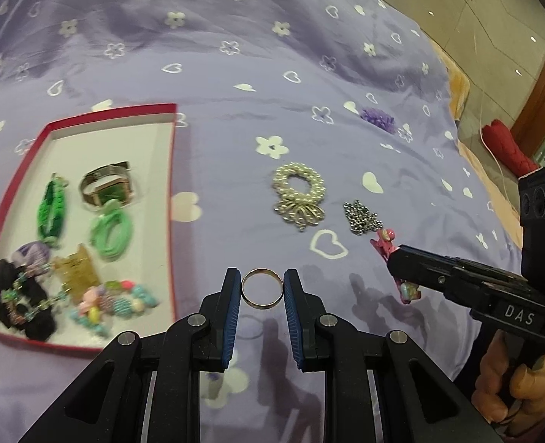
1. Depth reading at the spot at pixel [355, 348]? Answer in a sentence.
The spot at pixel [355, 348] sits about 6.6 cm away.
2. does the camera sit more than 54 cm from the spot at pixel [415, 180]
no
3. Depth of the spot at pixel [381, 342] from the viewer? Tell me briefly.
7.2 cm, roughly.
